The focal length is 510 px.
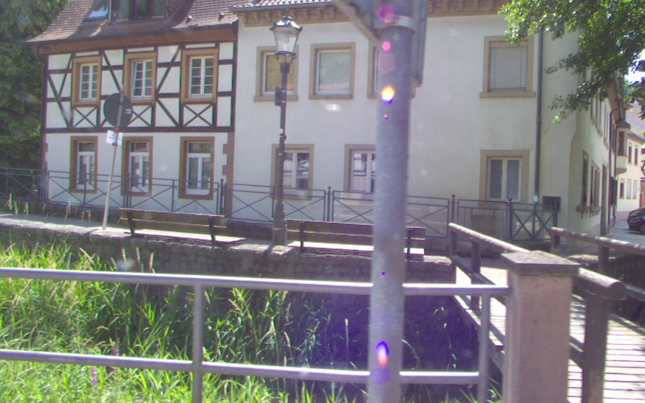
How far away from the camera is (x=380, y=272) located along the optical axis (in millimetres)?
7295

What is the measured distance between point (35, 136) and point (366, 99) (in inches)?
554

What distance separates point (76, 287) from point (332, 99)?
8.79m

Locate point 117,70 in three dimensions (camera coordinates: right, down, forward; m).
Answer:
(-6.92, -4.31, 18.10)

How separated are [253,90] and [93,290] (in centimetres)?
887

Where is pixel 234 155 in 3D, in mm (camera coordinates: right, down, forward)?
(-2686, -1368, 16123)

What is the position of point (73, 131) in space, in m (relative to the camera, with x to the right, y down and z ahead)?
(-8.70, -2.39, 18.97)

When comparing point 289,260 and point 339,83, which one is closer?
point 289,260

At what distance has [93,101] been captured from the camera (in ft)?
60.7

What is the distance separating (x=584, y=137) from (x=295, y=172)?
8376 mm

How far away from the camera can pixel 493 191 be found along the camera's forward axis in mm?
13353

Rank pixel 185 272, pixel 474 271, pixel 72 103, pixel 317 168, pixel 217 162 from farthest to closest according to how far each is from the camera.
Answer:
pixel 72 103, pixel 217 162, pixel 317 168, pixel 185 272, pixel 474 271

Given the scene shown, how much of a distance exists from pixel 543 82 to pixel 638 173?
3636cm

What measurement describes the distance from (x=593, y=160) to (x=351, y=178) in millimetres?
8304

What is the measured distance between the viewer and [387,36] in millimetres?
1993

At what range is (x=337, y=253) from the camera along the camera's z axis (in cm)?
749

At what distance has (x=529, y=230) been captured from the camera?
12756 millimetres

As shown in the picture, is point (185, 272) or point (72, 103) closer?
point (185, 272)

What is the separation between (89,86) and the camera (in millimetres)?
19176

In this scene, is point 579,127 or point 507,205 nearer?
point 507,205

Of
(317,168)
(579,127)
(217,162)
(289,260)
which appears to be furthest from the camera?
(217,162)

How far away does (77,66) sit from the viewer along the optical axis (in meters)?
18.9

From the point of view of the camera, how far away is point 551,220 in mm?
12374
